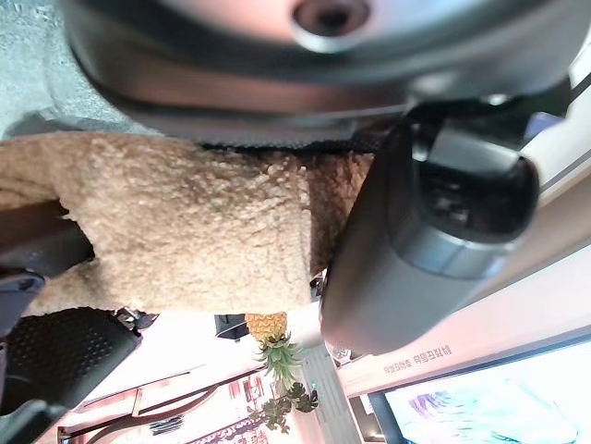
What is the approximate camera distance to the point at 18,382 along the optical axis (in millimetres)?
136

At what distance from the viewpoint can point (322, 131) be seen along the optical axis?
62 millimetres

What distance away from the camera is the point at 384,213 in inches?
2.50

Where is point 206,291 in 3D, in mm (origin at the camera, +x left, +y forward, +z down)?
(35, 94, 20)

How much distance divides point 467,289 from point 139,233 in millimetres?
94

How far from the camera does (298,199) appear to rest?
0.079 meters

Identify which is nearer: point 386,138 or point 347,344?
point 386,138

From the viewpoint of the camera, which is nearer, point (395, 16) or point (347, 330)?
point (395, 16)

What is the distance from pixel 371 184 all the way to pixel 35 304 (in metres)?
0.137

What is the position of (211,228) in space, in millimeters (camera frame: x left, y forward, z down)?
(28, 81, -1)

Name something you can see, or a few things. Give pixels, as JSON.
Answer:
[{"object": "cloth", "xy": [186, 223]}]

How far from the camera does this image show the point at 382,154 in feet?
0.212

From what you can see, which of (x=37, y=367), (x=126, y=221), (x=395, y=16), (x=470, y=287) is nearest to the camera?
(x=395, y=16)

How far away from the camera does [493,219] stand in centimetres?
5.7

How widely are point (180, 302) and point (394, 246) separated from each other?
0.077m

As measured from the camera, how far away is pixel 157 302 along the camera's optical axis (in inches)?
3.91

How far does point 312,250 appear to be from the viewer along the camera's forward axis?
0.279ft
